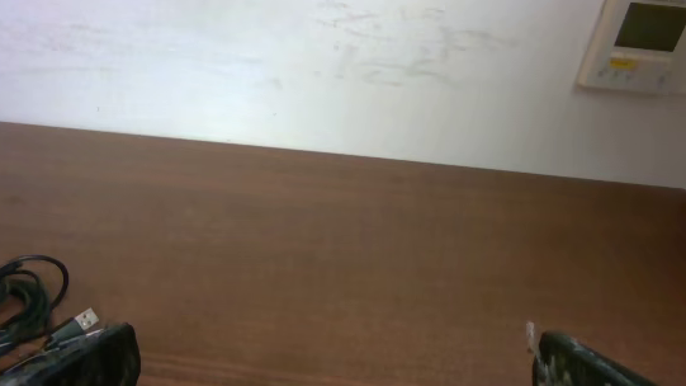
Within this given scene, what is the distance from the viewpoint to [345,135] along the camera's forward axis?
2.046 ft

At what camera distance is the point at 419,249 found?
1.422 ft

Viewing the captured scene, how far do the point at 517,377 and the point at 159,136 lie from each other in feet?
1.87

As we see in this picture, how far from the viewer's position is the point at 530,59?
1.854 ft

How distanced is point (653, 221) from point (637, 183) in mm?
128

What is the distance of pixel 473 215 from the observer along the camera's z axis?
50.9 centimetres

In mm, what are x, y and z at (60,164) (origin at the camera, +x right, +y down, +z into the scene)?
(-362, -36, 520)

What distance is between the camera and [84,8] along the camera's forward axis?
0.54m

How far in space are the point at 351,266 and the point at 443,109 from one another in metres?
0.31

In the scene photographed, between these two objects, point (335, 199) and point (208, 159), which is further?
point (208, 159)

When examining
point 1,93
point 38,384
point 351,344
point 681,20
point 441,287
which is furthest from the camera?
point 1,93

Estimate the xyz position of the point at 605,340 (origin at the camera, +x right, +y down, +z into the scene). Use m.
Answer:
(0.221, 0.124, 0.343)

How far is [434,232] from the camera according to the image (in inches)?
18.28

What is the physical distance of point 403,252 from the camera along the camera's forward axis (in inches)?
16.77

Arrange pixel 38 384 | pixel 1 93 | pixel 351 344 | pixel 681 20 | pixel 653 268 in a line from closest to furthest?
pixel 38 384 < pixel 351 344 < pixel 653 268 < pixel 681 20 < pixel 1 93

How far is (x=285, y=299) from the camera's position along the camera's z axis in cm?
34.8

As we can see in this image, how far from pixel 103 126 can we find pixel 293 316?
48.0cm

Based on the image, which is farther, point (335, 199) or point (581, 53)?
point (581, 53)

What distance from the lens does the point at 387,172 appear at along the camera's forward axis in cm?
59.5

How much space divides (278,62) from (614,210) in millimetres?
504

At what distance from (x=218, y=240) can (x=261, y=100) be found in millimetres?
262

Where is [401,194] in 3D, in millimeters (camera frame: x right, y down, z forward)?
(76, 3, 539)

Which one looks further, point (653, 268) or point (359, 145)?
point (359, 145)
